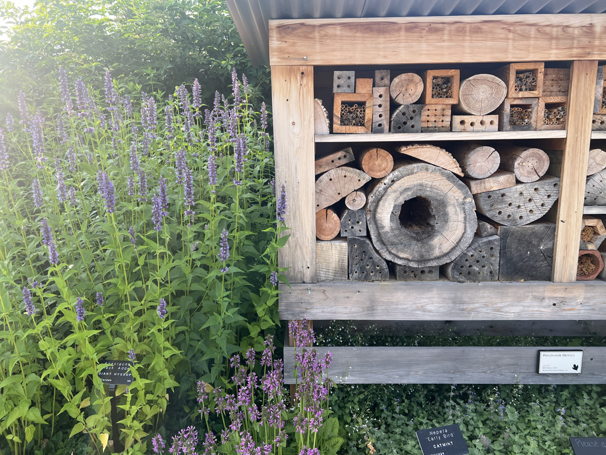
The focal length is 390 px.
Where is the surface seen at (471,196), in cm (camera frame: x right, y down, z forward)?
(125, -23, 288)

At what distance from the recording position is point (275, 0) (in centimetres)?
250

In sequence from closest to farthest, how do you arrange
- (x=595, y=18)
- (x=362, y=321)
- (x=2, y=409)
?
1. (x=2, y=409)
2. (x=595, y=18)
3. (x=362, y=321)

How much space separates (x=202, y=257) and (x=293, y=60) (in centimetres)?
151

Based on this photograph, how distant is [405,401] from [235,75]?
3013 millimetres

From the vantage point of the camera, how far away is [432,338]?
404 centimetres

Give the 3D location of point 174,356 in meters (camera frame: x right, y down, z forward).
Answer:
(-0.83, 0.84, 2.50)

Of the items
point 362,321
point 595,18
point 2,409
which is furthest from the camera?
point 362,321

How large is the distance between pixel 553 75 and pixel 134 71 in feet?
17.5

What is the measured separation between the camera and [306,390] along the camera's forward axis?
7.99 ft

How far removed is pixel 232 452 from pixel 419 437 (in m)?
1.31

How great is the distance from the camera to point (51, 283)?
307cm

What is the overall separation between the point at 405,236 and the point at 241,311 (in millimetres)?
1374

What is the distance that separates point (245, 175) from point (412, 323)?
2.50 metres

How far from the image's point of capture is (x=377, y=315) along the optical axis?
301cm

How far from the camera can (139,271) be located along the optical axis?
8.38 ft

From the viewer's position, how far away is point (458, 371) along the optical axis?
3.07m

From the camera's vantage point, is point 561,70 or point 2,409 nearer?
point 2,409

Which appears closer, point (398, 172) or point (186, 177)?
point (186, 177)

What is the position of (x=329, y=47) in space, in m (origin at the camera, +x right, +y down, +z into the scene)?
(0.19, -1.26, 2.71)

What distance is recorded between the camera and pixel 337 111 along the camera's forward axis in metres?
2.85

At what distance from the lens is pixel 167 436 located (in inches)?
111

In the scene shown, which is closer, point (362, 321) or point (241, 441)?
point (241, 441)
